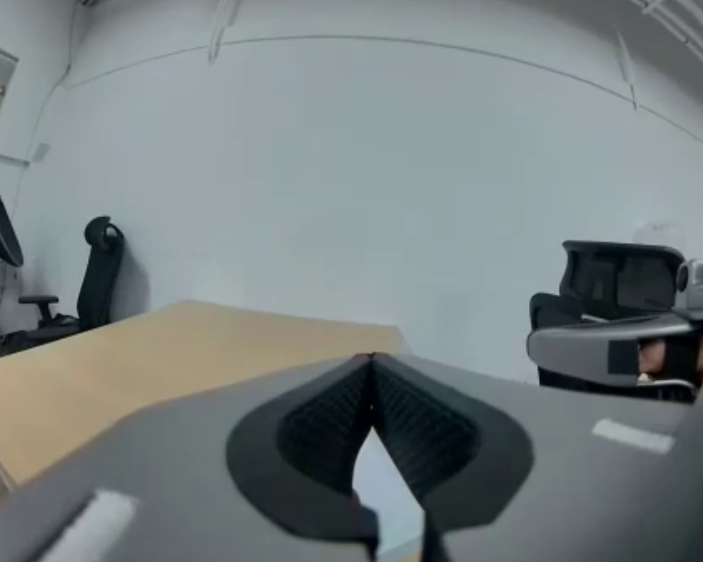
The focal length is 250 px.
Seen from the camera, the point at column 605, row 265 lies at a depth of 0.395 meters.
The camera sees the point at column 262, row 97 at a depth of 1.012 meters.
The point at column 294, row 102 sits 1.008 meters from the camera.
From the viewpoint of this photo, the point at column 455, row 159 is 1.005 meters away.
In this image, the depth of the point at column 371, row 257 is roughly 1.106 meters.
The camera depth at the point at column 179, row 64 is 0.996 meters.
